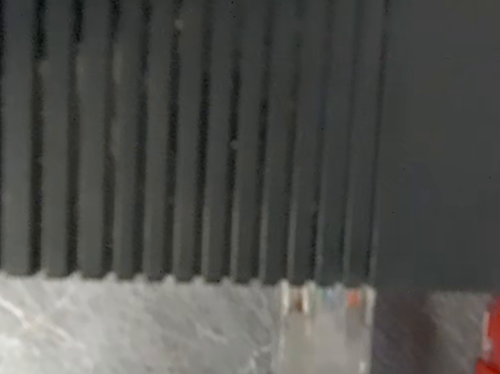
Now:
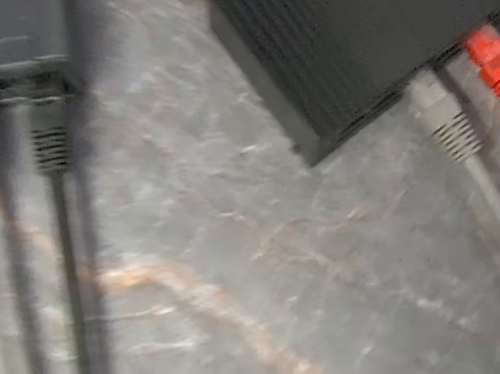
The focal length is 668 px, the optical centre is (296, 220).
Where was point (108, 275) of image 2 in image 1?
out of view
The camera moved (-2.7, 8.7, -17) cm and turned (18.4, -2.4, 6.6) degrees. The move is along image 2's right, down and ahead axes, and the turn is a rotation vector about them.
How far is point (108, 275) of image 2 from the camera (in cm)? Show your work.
Same point in image 1: out of view, so can't triangulate
Estimated depth ≈ 24.1 cm
